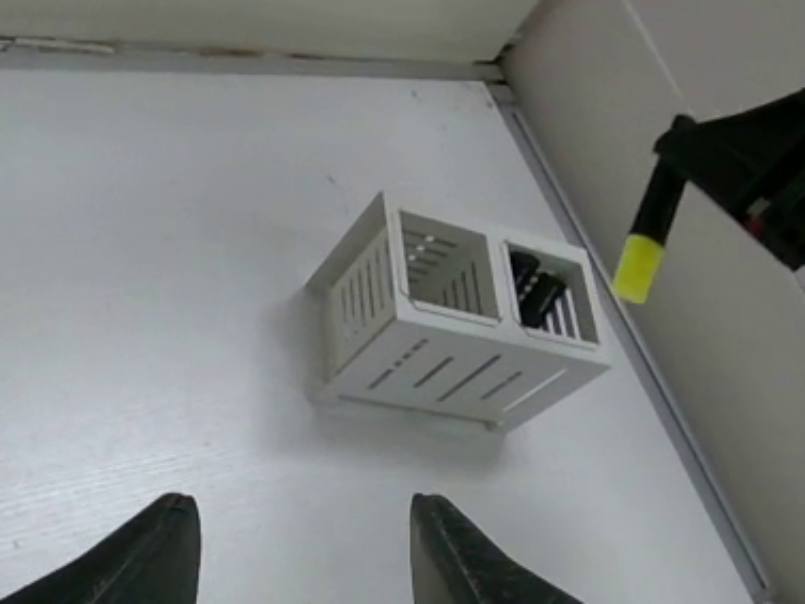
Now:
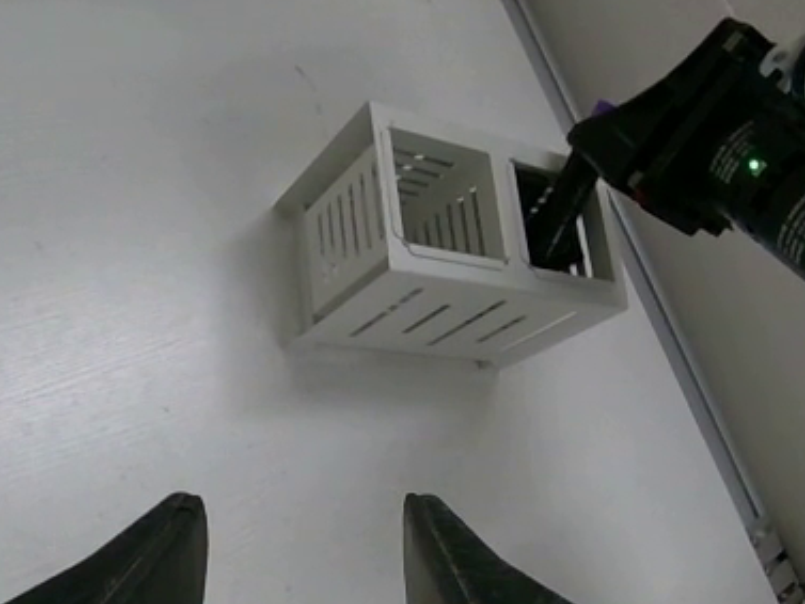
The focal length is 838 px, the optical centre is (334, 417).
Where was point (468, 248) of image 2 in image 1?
[467, 310]
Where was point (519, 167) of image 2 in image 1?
[513, 248]
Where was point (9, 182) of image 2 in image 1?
[87, 256]
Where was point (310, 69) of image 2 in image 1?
[340, 178]
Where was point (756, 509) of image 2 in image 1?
[763, 579]
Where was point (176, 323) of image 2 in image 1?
[218, 374]
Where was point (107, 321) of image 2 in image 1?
[161, 369]
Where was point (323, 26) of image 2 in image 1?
[351, 145]
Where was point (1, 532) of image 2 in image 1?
[62, 534]
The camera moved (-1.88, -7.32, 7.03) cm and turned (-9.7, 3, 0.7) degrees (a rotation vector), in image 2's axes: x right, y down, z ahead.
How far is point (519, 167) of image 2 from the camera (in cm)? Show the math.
In image 1: (513, 248)
Lens distortion: small
Without the rotation = (513, 248) rotated by (9.7, -3, -0.7) degrees = (472, 94)
Disparity in y = 94 - 167 = -73 px
Pixels from centre = 94 - 417 = -323 px
Depth = (focal length * move down - pixels from centre * move ahead) / disparity = (838 * (-7.32) - (-323) * 7.03) / (-73) = (-6134.16 - (-2270.69)) / (-73) = -3863.47 / (-73) = 52.9 cm
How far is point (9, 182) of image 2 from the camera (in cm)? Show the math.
In image 1: (87, 256)
Lens distortion: small
Without the rotation = (87, 256) rotated by (9.7, -3, -0.7) degrees = (22, 102)
Disparity in y = 102 - 182 = -80 px
Pixels from centre = 102 - 417 = -315 px
Depth = (focal length * move down - pixels from centre * move ahead) / disparity = (838 * (-7.32) - (-315) * 7.03) / (-80) = (-6134.16 - (-2214.45)) / (-80) = -3919.71 / (-80) = 49.0 cm
